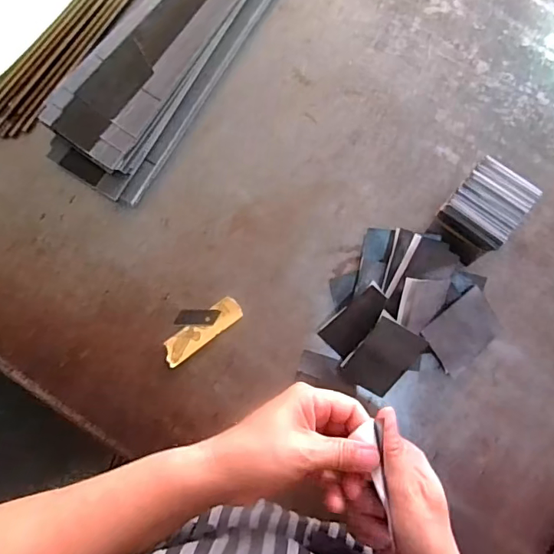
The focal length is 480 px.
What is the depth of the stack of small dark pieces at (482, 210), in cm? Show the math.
Edges: (516, 173), (452, 250)
Physical span ≈ 10.8 cm
Apparent span = √((516 - 452)² + (250 - 173)²) = 100 px
Depth = focal length · physical span / apparent span = 480 · 10.8 / 100 = 51.8 cm
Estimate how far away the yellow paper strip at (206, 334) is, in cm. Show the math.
Edges: (165, 359), (238, 303)
Physical span ≈ 10.0 cm
Apparent span = √((238 - 165)² + (359 - 303)²) = 92 px
Depth = focal length · physical span / apparent span = 480 · 10.0 / 92 = 52.2 cm
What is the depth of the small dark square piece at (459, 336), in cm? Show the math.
Edges: (435, 357), (491, 306)
Physical span ≈ 8.1 cm
Apparent span = √((491 - 435)² + (357 - 306)²) = 76 px
Depth = focal length · physical span / apparent span = 480 · 8.1 / 76 = 51.2 cm
